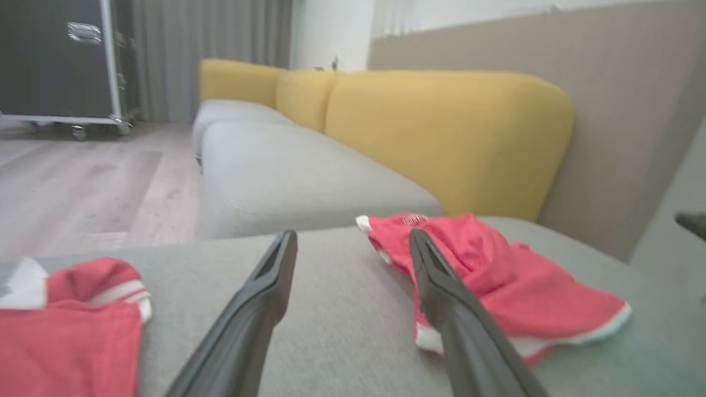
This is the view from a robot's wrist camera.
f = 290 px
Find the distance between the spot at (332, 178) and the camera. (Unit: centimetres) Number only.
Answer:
69.3
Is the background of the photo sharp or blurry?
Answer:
The background looks soft and blurry.
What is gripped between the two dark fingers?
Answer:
Nothing
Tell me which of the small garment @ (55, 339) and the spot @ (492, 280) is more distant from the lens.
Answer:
spot @ (492, 280)
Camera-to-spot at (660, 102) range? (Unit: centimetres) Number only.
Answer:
64.4
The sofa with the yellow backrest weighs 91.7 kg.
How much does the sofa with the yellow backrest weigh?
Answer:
The sofa weighs 91.7 kg.
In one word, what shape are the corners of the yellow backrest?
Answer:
Rounded
